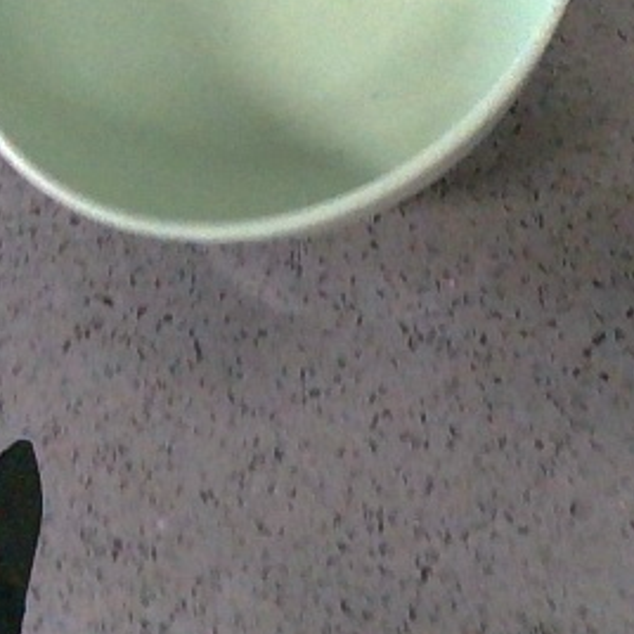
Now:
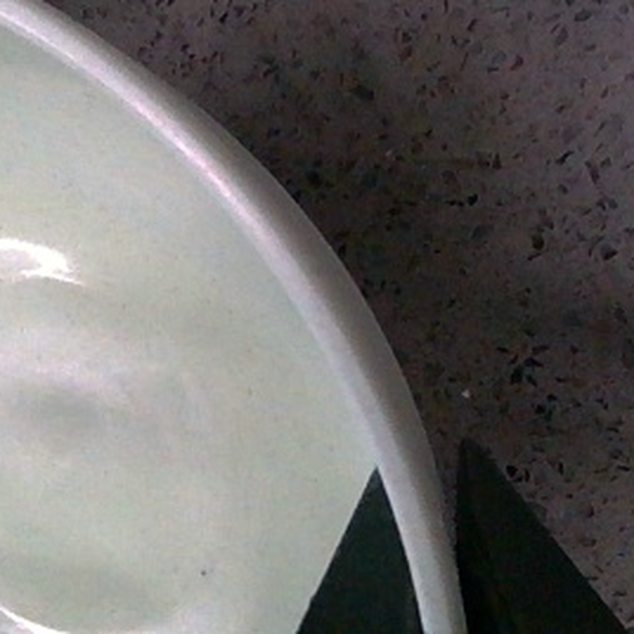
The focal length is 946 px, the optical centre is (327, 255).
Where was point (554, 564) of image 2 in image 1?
on the gripper
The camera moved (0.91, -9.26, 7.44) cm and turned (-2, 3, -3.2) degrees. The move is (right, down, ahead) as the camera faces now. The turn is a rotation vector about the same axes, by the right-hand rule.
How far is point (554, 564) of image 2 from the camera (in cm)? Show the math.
Match in image 1: it moves with the camera, so can't triangulate
Depth by eye ≈ 7.9 cm
